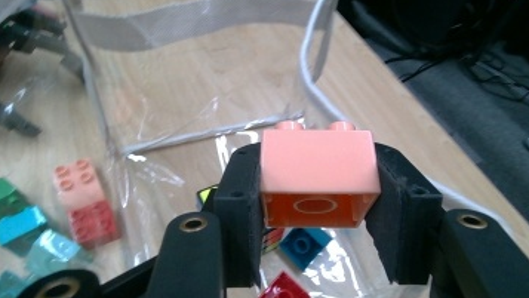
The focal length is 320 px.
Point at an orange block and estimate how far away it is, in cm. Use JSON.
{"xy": [76, 181], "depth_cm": 28.3}
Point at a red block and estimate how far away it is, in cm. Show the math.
Location: (92, 220)
Endpoints: (87, 207), (99, 243)
Size in pixels = √((99 − 87)² + (243 − 207)²) = 38 px
Real size ≈ 3.3 cm
Distance = focal length × real size ÷ size in pixels = 320 × 3.3 ÷ 38 = 27.8 cm
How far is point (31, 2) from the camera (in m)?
0.320
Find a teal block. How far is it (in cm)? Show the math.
Location: (18, 230)
Endpoints: (9, 216), (33, 240)
Size in pixels = √((33 − 9)² + (240 − 216)²) = 34 px
Real size ≈ 2.5 cm
Distance = focal length × real size ÷ size in pixels = 320 × 2.5 ÷ 34 = 23.5 cm
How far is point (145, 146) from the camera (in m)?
0.335
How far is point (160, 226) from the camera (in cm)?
29.3
